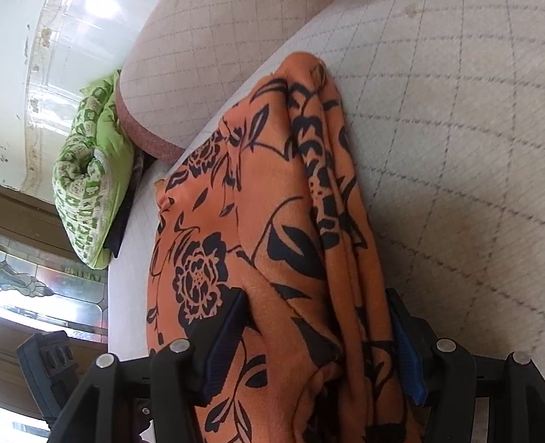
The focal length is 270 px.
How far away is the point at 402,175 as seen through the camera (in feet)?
0.41

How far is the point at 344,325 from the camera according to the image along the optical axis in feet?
0.29

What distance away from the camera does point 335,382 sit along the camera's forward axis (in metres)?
0.08

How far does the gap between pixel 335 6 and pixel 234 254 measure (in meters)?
0.29

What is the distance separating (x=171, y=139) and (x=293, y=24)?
0.30 m

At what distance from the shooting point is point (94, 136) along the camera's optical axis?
0.50m

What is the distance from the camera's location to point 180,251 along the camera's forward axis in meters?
0.19

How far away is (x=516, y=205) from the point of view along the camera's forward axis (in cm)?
7.7

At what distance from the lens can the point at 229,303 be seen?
0.346 feet

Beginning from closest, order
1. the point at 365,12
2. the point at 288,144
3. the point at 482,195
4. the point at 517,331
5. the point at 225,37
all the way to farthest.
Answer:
1. the point at 517,331
2. the point at 482,195
3. the point at 288,144
4. the point at 365,12
5. the point at 225,37

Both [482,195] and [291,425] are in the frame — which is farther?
[482,195]

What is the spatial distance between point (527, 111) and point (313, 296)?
125 mm

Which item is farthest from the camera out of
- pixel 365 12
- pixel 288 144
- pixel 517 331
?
pixel 365 12

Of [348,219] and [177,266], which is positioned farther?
[177,266]

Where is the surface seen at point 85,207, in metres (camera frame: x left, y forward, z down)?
(0.391, 0.476, -0.028)

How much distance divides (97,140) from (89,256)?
0.35 m

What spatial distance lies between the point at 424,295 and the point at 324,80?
0.442 ft

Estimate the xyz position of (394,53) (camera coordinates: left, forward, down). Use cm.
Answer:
(-7.8, 14.7, -11.4)

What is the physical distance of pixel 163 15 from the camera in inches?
12.64

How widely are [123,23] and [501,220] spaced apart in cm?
81.9

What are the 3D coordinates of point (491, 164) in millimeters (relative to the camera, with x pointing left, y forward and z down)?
(-92, 88, -25)

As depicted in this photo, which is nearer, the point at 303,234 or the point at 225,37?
the point at 303,234

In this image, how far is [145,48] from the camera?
36.4 centimetres
